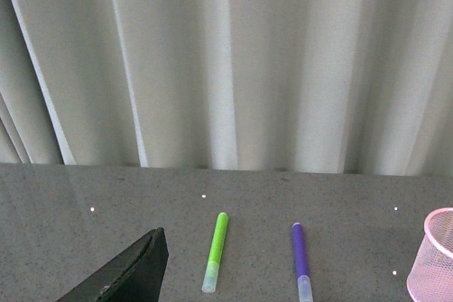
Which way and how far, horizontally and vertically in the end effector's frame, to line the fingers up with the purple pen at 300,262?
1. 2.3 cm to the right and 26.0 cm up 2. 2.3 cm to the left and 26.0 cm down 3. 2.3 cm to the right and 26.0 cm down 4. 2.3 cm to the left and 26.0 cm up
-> 3. 2.3 cm to the right and 26.0 cm down
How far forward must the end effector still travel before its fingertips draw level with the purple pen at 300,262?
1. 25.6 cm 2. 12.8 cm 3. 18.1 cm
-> 1. 25.6 cm
